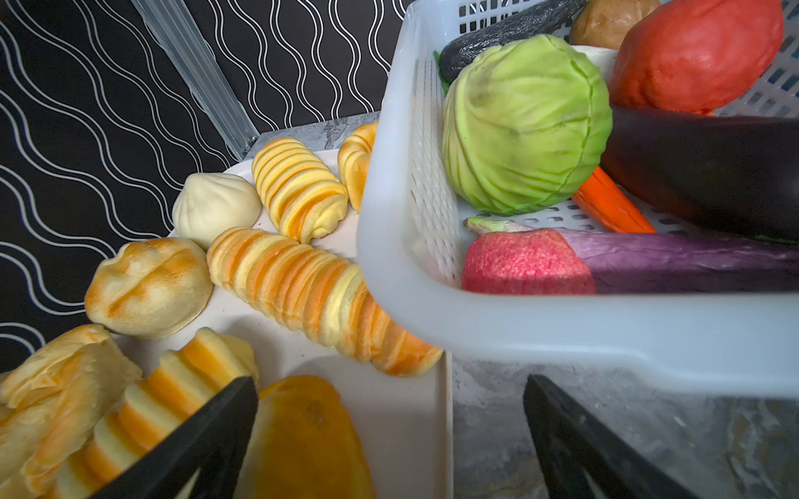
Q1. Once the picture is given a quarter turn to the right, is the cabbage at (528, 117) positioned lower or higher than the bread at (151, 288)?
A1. lower

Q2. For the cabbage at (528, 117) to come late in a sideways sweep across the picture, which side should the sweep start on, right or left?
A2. left

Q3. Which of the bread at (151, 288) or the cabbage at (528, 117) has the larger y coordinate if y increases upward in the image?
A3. the cabbage

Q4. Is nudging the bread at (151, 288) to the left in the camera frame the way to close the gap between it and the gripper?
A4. no

